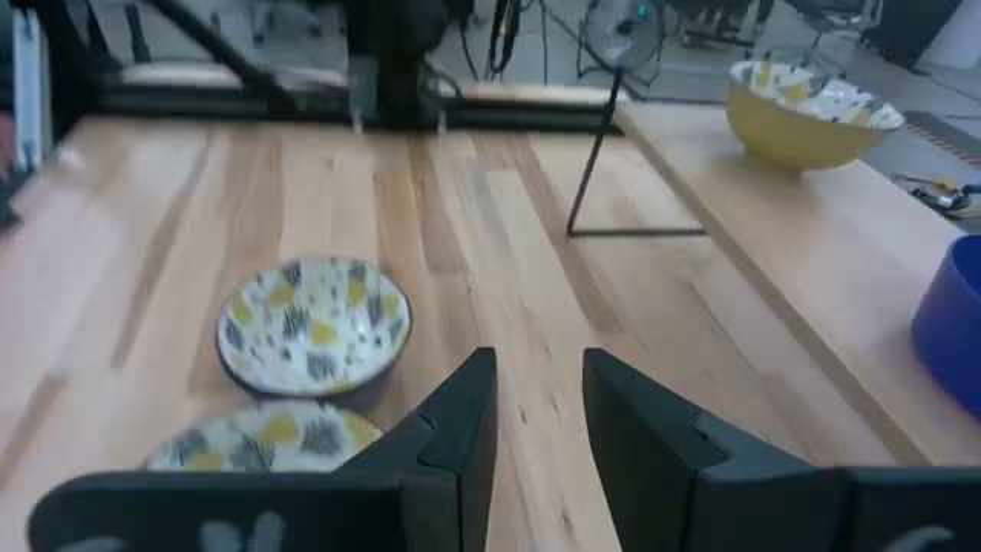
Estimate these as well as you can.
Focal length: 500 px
Along where the gripper points, the separation between its tips and the top bowl at (808, 121) is 25 cm.
The photo places the solid blue mini bowl at (948, 313) at a depth of 22 cm.
In this camera frame, the fingers aim at the top bowl at (808, 121) once they move up.
